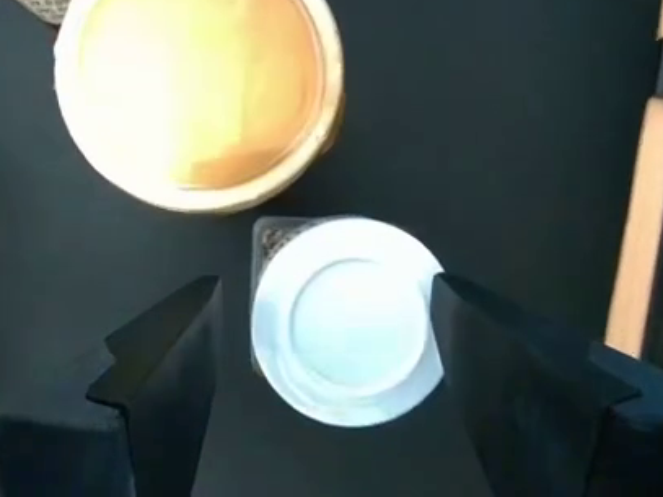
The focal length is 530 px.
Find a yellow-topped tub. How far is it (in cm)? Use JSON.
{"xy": [199, 65], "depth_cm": 10.9}
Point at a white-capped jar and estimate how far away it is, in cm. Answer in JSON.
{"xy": [347, 320], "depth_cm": 11.1}
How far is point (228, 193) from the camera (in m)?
0.11
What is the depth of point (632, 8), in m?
0.23
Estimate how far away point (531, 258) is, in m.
0.23
